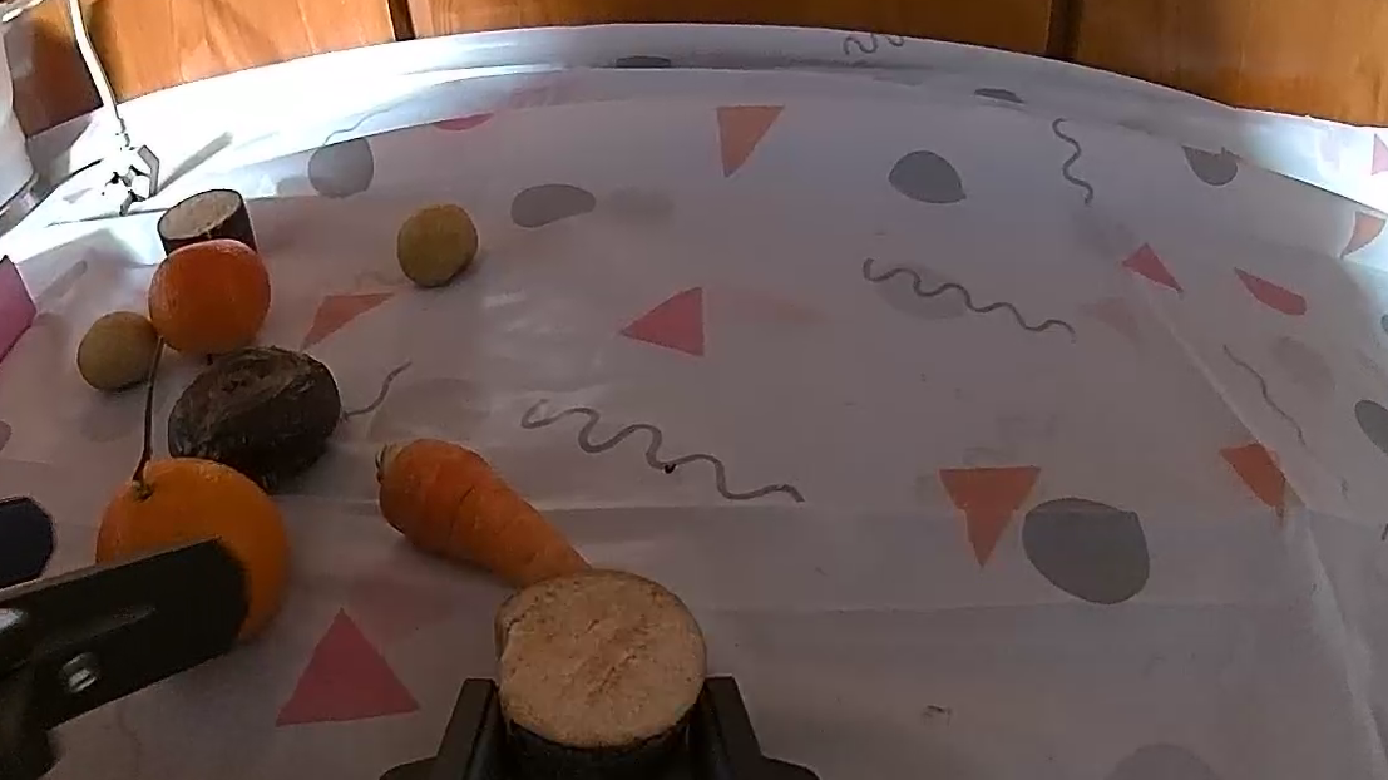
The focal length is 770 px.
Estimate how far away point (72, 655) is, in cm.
8.1
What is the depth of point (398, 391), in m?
0.20
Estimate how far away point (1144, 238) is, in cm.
22.8
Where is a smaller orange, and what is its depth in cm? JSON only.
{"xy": [213, 290], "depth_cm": 20.1}
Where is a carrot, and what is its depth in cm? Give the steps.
Position in the image: (443, 494)
Edges: (440, 554), (507, 484)
Span in the image = √((507 - 440)² + (554 - 484)²) = 97 px
True span ≈ 1.9 cm
Distance = focal length · true span / span in the image = 770 · 1.9 / 97 = 15.1 cm
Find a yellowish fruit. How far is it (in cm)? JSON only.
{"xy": [115, 353], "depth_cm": 20.1}
